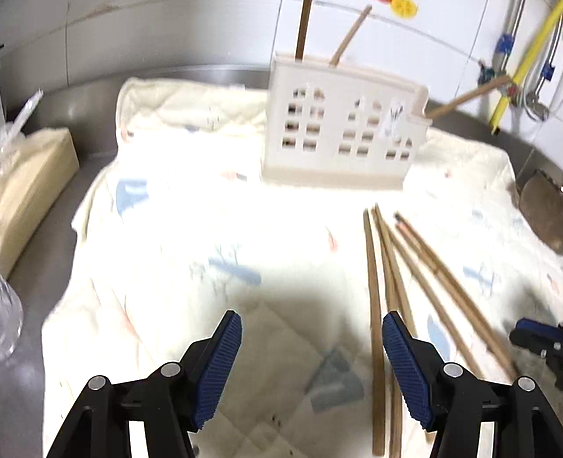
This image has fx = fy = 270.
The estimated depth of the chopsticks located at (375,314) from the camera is 0.20 m.
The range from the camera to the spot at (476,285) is 0.23 m.
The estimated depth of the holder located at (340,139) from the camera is 0.27 m.
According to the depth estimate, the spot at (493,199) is 0.38 m from the camera.
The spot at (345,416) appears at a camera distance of 0.14 m.
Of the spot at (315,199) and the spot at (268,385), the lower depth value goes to the spot at (268,385).
